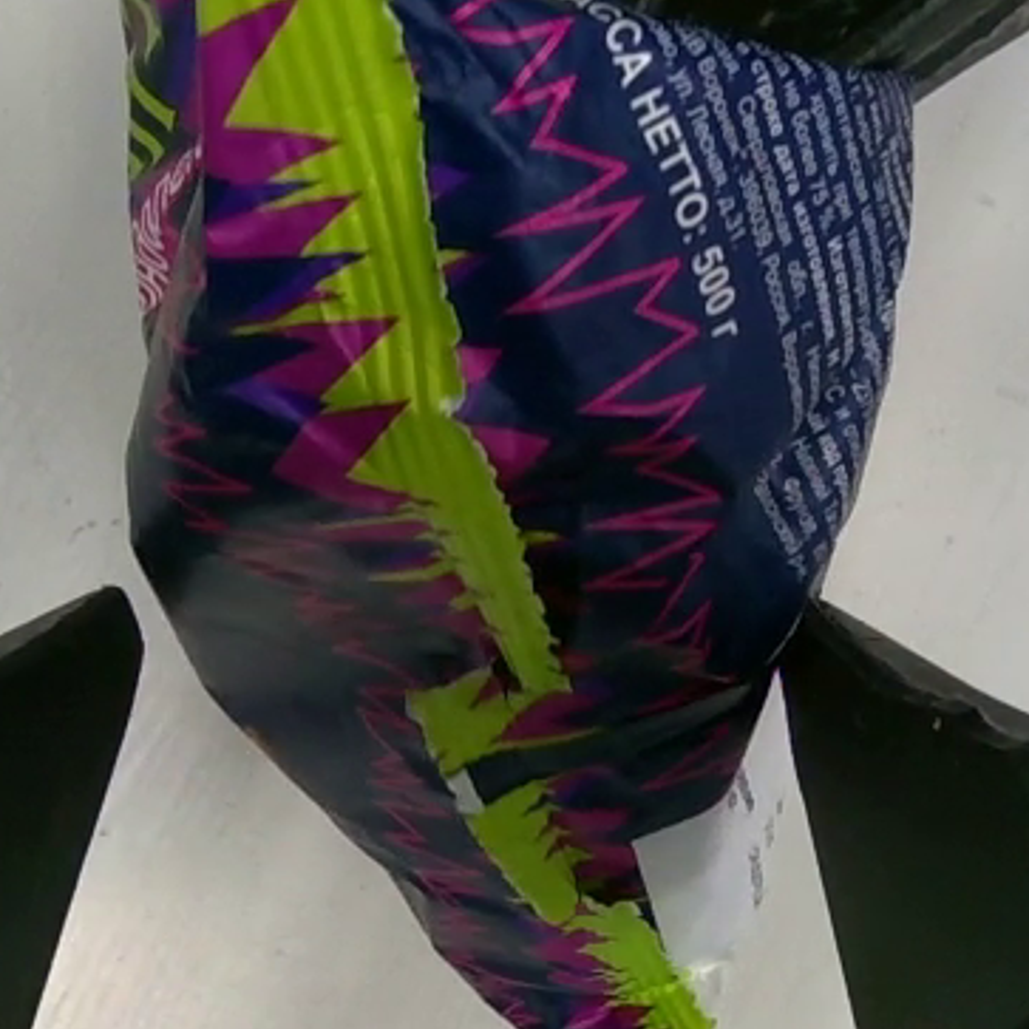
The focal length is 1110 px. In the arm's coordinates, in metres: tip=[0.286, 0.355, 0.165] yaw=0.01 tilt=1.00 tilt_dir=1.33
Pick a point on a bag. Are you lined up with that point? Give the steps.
Bag: pixel (534, 347)
Going straight down, the gripper lands at: (455, 625)
Gap right in the image ≈ -0.013 m (as if seen from straight overhead; perspective puts the point's pixel right of the landing spot)
Gap up in the image ≈ 0.025 m
Image right, in the arm's axes = (cos(yaw), sin(yaw)) = (cos(0.01), sin(0.01)) = (1.000, 0.010)
Image up, in the arm's axes = (-sin(yaw), cos(yaw)) = (-0.010, 1.000)
Move = gap right × image right + gap up × image up = -0.013 × (1.000, 0.010) + 0.025 × (-0.010, 1.000) = (-0.013, 0.025) m
Target = tip + move = (0.286, 0.355) + (-0.013, 0.025) = (0.273, 0.380) m
Distance to move = √((-0.013)² + 0.025²) = 0.028 m
Lined up (within 0.02 m)? 0.028 ≥ 0.02, so no
